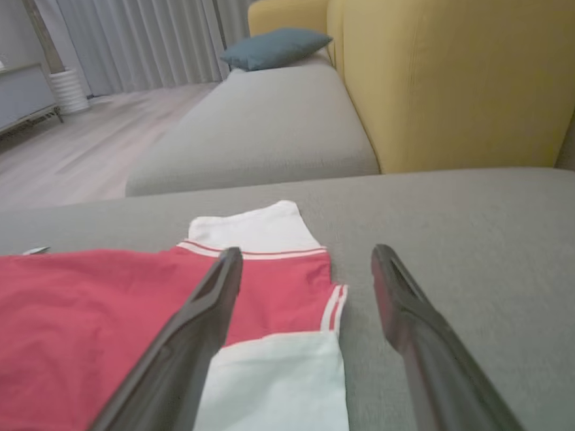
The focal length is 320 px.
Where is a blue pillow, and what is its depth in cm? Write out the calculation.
Pixel: (277, 48)
Edge pixels: (228, 63), (324, 34)
Size in the image = sqrt((324 - 228)^2 + (63 - 34)^2) = 100 px
Actual size: about 52.5 cm
Depth = focal length * actual size / size in the image = 320 * 52.5 / 100 = 168.0 cm
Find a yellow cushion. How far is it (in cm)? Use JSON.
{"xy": [468, 38], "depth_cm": 47.1}
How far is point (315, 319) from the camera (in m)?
0.252
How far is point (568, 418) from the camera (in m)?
0.192
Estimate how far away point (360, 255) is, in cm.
32.2
